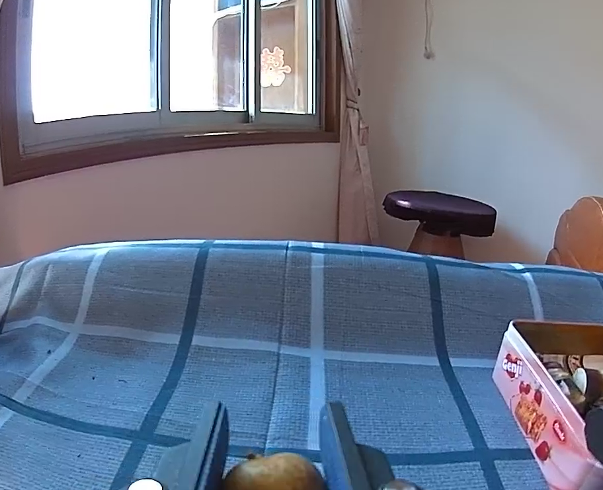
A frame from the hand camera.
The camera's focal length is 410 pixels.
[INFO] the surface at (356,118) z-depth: 2318 mm
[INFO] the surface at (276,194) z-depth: 1935 mm
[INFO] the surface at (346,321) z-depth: 328 mm
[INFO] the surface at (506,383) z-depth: 260 mm
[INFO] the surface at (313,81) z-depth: 2172 mm
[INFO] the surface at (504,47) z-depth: 1989 mm
